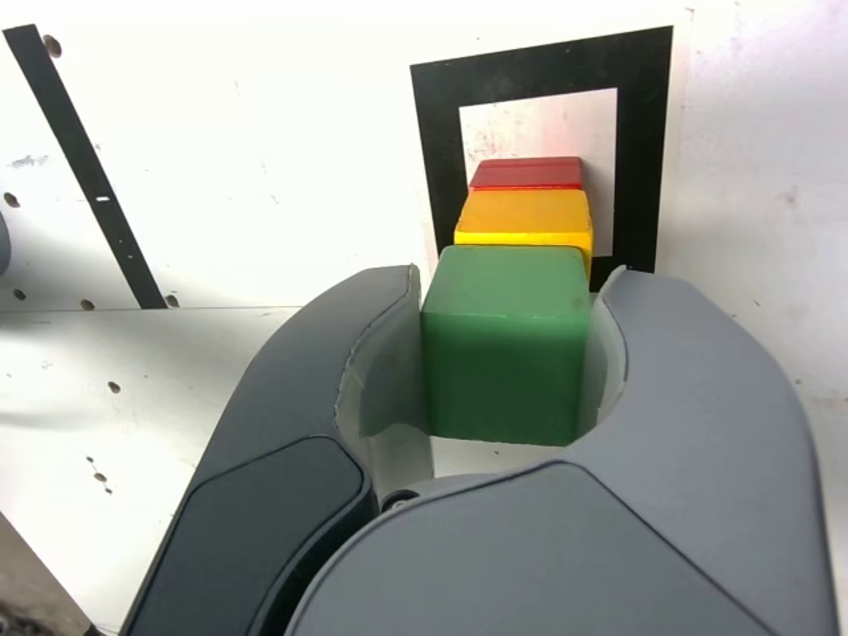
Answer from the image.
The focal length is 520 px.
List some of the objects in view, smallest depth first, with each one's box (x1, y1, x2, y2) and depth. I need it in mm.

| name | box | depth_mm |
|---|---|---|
| yellow block | [454, 189, 592, 277] | 153 |
| red block | [469, 156, 583, 191] | 191 |

